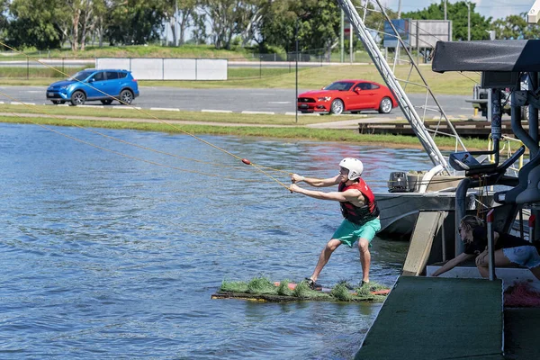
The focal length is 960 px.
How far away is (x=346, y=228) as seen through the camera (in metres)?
11.7

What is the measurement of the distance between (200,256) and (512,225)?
4.52 metres

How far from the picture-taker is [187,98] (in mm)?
51438

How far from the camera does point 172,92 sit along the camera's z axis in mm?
57875

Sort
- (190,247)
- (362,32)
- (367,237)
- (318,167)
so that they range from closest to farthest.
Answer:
1. (367,237)
2. (190,247)
3. (362,32)
4. (318,167)

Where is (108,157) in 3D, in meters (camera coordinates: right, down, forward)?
(-4.42, -0.63, 26.39)

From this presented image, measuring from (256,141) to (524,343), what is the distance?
21.6 metres

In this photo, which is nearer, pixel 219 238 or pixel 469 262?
pixel 469 262

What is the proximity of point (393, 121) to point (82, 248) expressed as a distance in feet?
71.6

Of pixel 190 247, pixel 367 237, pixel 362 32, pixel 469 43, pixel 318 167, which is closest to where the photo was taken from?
pixel 469 43

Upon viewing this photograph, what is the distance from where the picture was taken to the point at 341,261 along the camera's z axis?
14.0 meters

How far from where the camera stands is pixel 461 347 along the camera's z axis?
7.77 metres

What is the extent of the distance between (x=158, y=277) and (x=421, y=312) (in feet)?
15.7

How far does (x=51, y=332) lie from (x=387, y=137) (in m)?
21.1

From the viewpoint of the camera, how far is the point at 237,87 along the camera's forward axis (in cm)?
6588

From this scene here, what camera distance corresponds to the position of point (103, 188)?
20453mm

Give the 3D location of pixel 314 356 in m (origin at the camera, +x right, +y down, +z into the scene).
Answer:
(0.43, 1.69, 9.20)

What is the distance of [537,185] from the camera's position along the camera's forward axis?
9.92 meters

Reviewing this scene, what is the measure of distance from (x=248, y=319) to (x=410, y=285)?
196 centimetres

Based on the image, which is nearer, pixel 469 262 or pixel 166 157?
pixel 469 262

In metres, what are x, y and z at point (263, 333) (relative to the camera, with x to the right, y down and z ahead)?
(-0.07, 1.60, 10.06)

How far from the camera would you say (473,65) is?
30.2 feet

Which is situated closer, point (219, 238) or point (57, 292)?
point (57, 292)
